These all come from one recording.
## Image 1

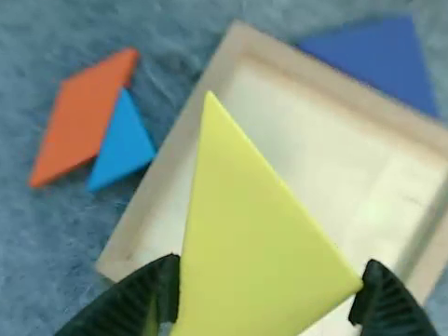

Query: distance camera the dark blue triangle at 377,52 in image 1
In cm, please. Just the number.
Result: 18
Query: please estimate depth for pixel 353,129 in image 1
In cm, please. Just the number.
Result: 17
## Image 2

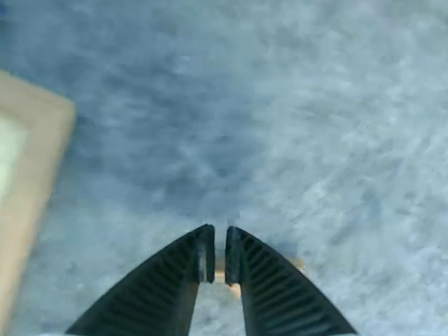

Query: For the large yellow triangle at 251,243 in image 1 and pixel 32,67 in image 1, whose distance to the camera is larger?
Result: pixel 32,67 in image 1
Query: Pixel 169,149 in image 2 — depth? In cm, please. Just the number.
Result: 13
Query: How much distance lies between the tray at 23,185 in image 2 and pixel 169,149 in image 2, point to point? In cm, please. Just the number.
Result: 5
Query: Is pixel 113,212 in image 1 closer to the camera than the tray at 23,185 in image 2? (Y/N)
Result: N
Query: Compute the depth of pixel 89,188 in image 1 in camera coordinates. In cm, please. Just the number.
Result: 18
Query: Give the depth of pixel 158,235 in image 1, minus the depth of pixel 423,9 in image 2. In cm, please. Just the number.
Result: 7
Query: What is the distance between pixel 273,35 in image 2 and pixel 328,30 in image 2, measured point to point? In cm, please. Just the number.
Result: 2
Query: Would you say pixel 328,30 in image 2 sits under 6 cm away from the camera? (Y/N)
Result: N
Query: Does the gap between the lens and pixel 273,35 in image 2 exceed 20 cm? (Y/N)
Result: N
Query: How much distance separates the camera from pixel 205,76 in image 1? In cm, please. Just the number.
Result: 18
